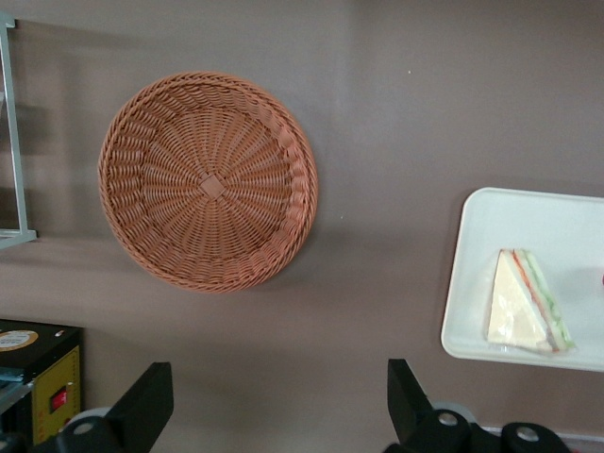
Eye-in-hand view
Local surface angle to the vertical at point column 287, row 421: 90 degrees
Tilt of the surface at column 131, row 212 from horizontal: 60 degrees
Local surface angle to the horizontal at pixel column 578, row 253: 0 degrees
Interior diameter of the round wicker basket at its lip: 0.28 m
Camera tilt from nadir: 10 degrees
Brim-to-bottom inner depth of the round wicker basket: 0.05 m
